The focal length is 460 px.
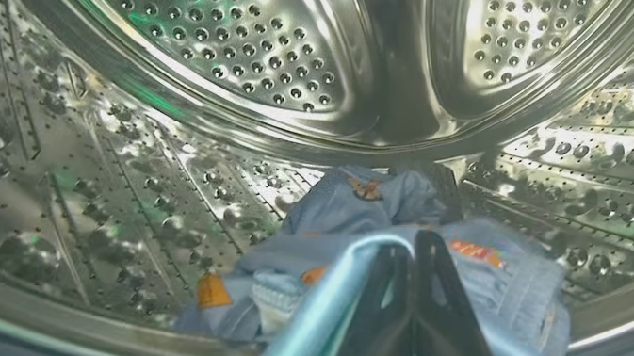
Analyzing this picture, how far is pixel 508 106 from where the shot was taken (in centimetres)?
40.6

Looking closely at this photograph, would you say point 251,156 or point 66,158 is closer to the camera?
point 66,158

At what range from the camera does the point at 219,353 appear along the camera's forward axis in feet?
0.63

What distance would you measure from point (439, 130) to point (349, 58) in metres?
0.11

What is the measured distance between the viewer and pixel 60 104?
35.2cm

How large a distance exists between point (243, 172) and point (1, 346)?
0.890 feet

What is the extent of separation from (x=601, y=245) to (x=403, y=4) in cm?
23.1

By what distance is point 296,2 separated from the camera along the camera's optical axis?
0.37m

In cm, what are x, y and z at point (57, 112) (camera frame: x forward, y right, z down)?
(34.6, -16.8, -4.4)

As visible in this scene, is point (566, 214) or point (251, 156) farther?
point (251, 156)

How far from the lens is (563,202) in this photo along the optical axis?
325 mm

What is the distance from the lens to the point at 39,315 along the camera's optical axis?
6.59 inches

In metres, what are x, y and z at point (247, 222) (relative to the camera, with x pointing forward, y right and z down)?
(0.376, -0.051, 0.033)

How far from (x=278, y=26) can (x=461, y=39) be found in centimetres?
15.2

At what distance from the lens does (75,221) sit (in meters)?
0.31

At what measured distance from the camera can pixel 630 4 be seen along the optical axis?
0.33 m

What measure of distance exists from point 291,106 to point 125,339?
0.962ft

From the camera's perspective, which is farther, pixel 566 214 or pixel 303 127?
pixel 303 127

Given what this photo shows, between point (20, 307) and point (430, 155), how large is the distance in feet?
1.12

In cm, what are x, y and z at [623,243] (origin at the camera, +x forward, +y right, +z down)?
(27.4, 19.9, 4.4)

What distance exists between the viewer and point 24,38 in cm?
34.9
